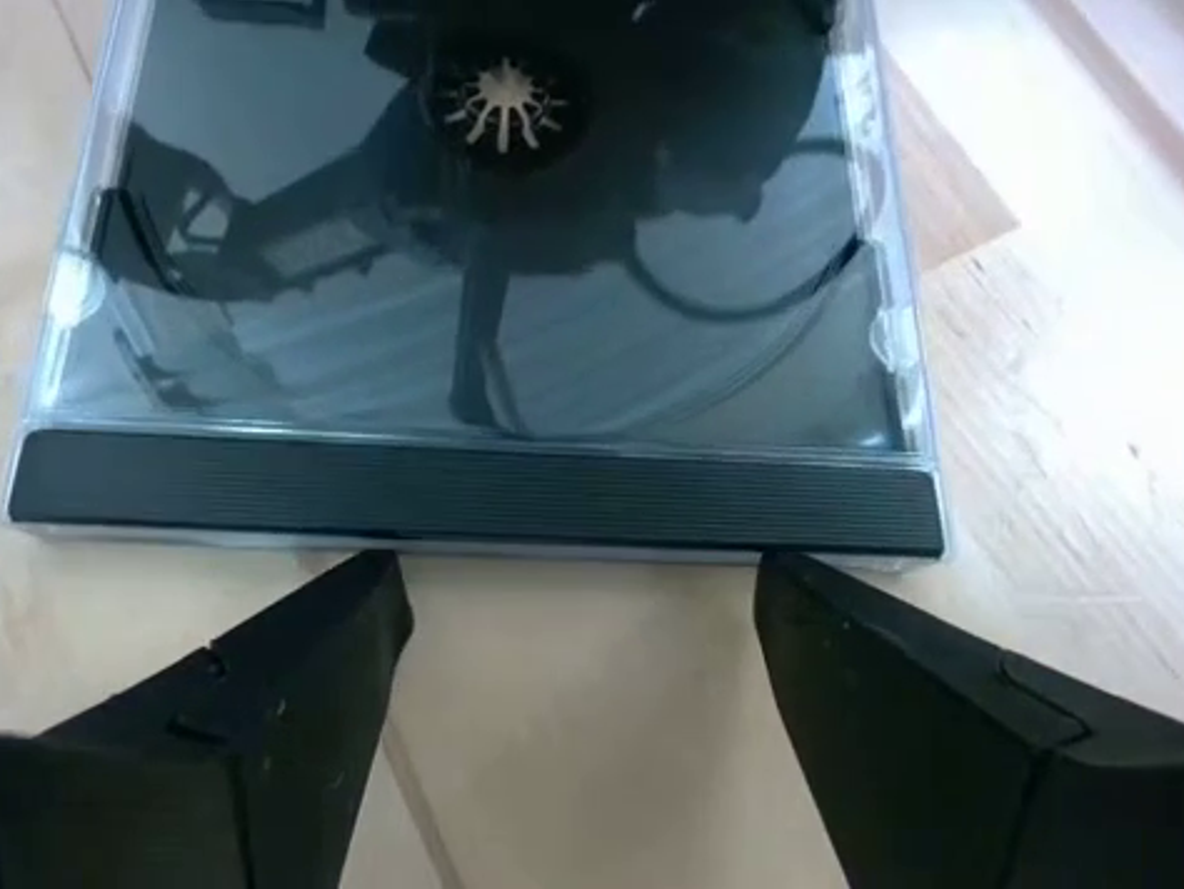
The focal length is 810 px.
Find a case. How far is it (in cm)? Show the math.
Pixel: (483, 288)
Edges: (51, 274), (912, 274)
Apparent span = 912 - 51 = 861 px
True span ≈ 12.7 cm
Depth = focal length · true span / apparent span = 810 · 12.7 / 861 = 11.9 cm
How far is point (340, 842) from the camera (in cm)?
8.4
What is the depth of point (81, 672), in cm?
11.2
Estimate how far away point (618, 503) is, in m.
0.109
